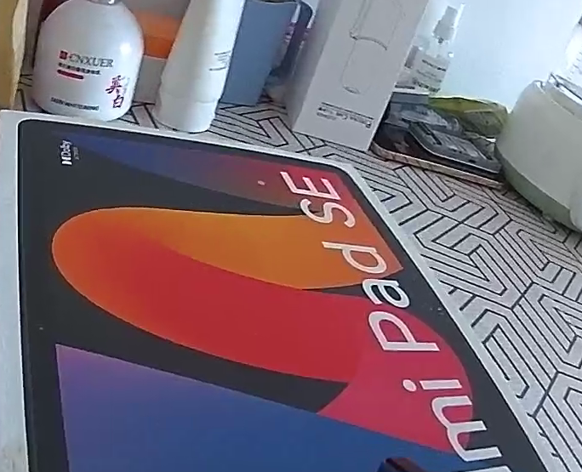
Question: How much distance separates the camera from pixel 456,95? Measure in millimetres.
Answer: 734 mm

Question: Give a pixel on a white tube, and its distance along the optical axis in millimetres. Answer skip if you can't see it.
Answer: 209,21, 441 mm

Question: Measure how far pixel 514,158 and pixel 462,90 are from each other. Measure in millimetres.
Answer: 134 mm

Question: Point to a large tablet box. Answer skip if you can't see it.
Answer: 252,336

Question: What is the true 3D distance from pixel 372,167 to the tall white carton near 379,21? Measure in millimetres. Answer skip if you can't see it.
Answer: 129 mm

